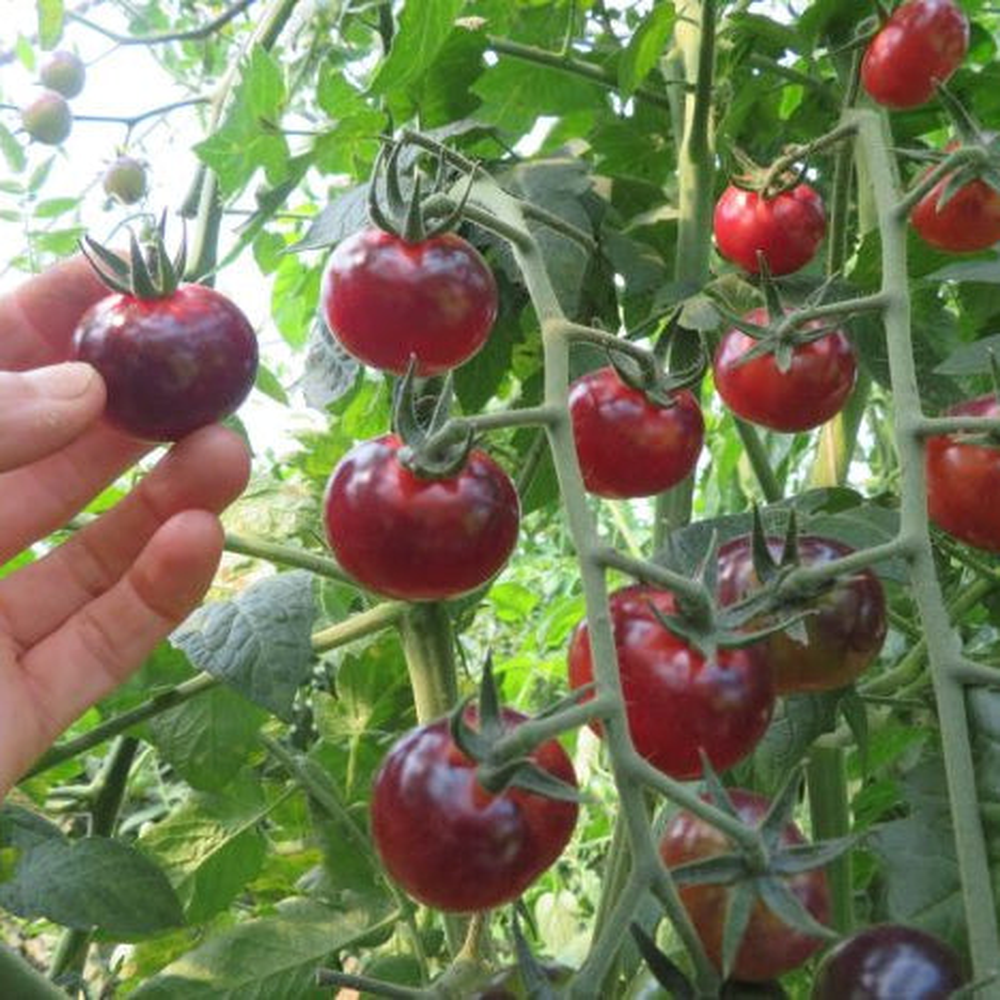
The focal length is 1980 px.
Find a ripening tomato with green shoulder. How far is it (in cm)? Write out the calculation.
Location: (464, 821)
Endpoints: (372, 802), (567, 842)
Size in pixels = sqrt((567 - 372)^2 + (842 - 802)^2) = 199 px
True size ≈ 3.5 cm
Distance = focal length * true size / size in pixels = 1980 * 3.5 / 199 = 34.8 cm
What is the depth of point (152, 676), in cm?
54.1
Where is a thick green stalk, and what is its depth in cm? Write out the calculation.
Location: (99, 830)
Endpoints: (65, 975), (125, 738)
Size in pixels = sqrt((125 - 65)^2 + (975 - 738)^2) = 244 px
True size ≈ 6.9 cm
Distance = focal length * true size / size in pixels = 1980 * 6.9 / 244 = 56.0 cm
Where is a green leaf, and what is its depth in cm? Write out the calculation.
Location: (257, 639)
Endpoints: (199, 667), (315, 612)
Size in pixels = sqrt((315 - 199)^2 + (667 - 612)^2) = 128 px
True size ≈ 2.8 cm
Distance = focal length * true size / size in pixels = 1980 * 2.8 / 128 = 43.3 cm
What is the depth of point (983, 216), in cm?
47.9
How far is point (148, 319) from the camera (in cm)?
43.2
